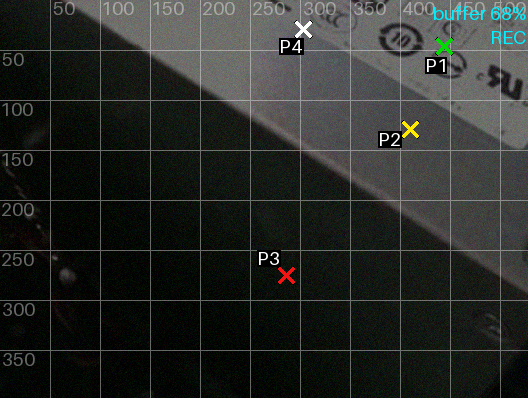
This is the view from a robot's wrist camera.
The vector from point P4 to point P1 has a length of 2.2 centimeters.
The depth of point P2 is 10.9 centimeters.
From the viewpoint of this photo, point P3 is 14.4 centimeters away.
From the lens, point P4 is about 11.9 centimeters away.
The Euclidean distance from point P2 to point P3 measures 4.6 centimeters.
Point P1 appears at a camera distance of 11.6 centimeters.
